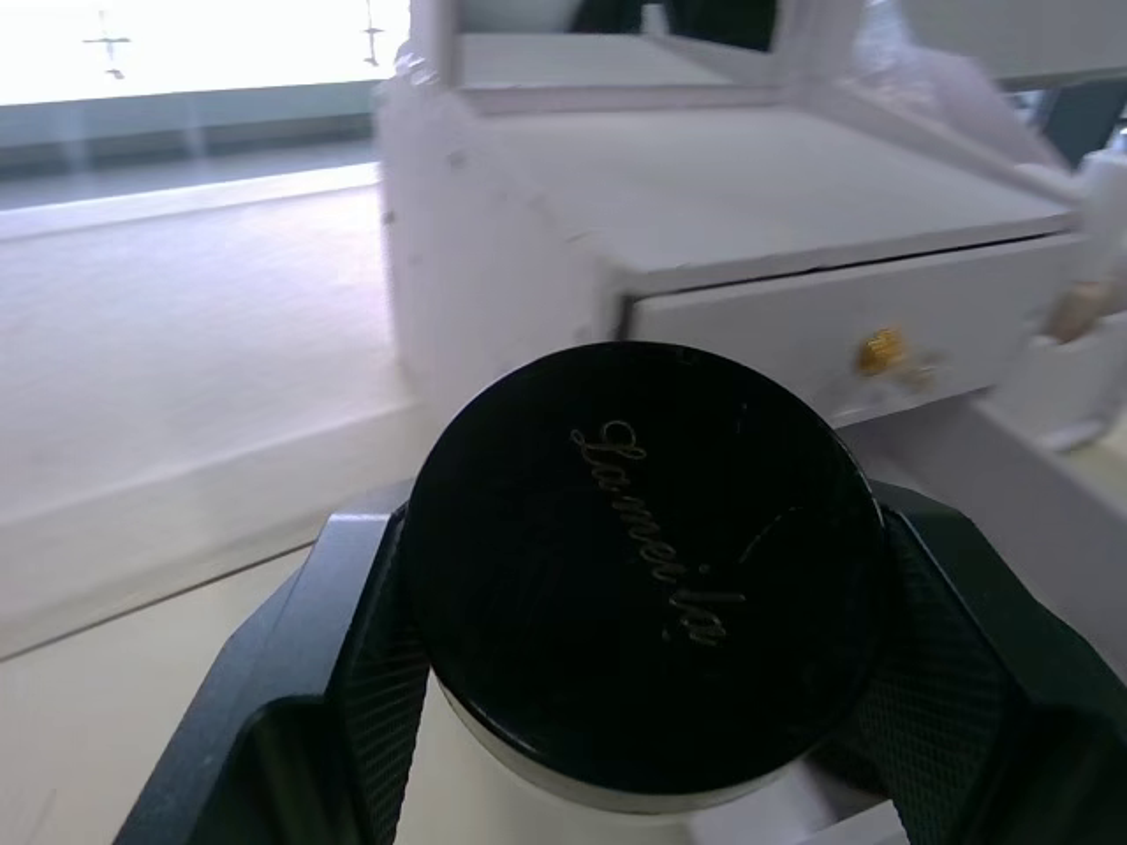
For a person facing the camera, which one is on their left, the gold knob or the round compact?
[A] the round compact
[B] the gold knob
B
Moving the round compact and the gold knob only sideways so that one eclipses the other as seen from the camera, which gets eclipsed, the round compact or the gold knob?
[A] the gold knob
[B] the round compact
A
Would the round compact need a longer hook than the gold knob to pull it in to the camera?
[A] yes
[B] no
B
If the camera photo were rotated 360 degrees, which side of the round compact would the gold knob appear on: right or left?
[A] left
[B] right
B
